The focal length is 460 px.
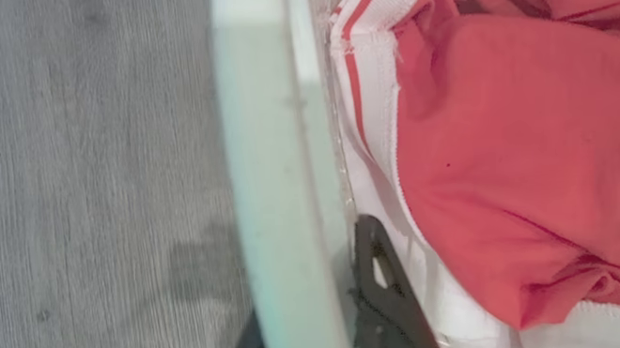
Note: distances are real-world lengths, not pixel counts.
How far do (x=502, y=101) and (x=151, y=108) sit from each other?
1.045 ft

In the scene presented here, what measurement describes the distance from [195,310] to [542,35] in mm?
327

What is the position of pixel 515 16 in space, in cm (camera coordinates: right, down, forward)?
(7.1, -5.5, 15.4)

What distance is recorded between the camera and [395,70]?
159 millimetres

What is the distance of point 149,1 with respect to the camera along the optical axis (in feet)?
1.345

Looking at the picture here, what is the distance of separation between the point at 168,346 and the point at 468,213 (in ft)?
1.001

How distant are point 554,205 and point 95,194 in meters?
0.355

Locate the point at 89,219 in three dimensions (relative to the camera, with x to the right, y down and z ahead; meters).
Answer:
(-0.179, 0.037, 0.392)

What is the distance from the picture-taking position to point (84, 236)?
390mm

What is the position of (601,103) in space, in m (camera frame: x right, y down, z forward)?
(0.099, -0.024, 0.148)

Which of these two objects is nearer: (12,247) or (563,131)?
(563,131)

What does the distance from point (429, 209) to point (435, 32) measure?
0.066 metres

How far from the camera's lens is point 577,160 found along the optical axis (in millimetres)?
150

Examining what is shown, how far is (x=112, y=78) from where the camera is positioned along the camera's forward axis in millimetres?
404

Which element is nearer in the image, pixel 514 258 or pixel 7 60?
pixel 514 258

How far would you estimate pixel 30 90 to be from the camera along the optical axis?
1.332ft

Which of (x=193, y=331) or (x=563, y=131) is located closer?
(x=563, y=131)

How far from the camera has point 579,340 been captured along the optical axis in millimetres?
159

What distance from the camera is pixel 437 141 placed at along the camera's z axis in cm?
15.0

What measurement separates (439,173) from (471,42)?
0.151 feet

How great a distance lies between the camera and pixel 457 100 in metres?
0.150
